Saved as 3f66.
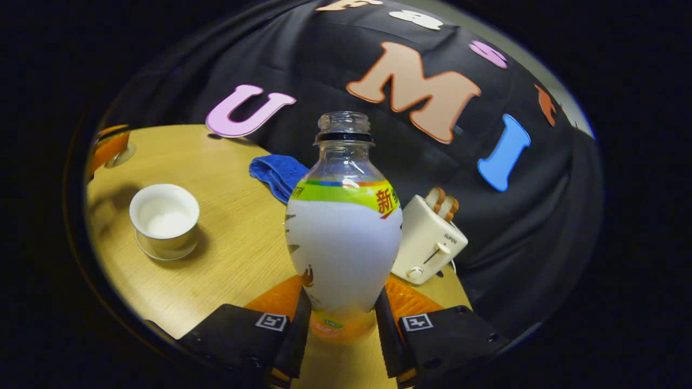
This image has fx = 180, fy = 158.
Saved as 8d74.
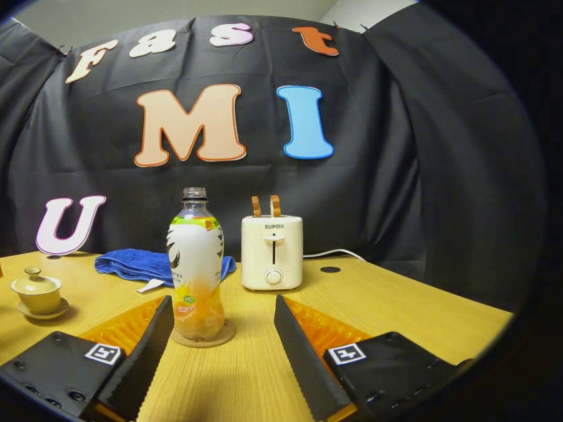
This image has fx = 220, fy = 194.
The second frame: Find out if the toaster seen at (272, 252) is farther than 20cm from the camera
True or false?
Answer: true
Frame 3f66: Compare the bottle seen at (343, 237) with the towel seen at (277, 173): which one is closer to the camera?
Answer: the bottle
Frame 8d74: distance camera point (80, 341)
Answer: 4.6cm
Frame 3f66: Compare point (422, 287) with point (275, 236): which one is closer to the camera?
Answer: point (275, 236)
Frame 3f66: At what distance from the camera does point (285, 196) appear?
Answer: 37.3cm
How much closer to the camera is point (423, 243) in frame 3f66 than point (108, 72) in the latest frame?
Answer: 17.5cm
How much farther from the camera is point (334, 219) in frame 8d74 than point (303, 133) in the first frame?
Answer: 18.3cm
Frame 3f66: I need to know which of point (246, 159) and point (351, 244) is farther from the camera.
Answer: point (246, 159)
